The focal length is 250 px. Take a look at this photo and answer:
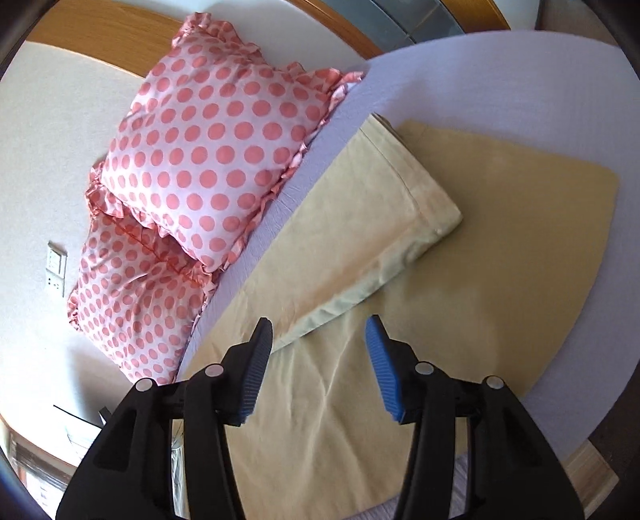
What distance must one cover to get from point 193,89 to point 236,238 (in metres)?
0.279

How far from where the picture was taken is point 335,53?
1.528 feet

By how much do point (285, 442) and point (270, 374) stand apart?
6.4 centimetres

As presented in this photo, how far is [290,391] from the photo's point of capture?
0.542 feet

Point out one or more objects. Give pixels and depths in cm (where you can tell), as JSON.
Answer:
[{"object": "pale lilac sheet", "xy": [499, 88]}, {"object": "wall socket", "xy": [55, 268]}, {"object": "pants", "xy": [480, 248], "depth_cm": 10.3}]

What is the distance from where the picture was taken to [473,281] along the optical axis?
0.100 meters

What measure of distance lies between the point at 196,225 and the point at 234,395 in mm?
367

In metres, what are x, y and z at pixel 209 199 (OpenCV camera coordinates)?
(-0.171, -0.093, 0.349)

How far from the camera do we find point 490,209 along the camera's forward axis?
0.342 ft

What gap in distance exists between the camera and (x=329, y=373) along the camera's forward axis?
0.145 meters

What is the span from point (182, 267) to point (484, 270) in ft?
1.941

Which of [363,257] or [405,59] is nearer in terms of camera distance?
[363,257]

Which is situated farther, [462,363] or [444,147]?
[444,147]

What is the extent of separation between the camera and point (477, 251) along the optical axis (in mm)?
104

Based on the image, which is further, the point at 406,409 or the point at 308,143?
the point at 308,143

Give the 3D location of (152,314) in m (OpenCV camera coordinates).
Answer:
(-0.379, 0.124, 0.456)

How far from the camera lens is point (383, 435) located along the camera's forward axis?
0.099 meters

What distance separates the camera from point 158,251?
50.3 centimetres
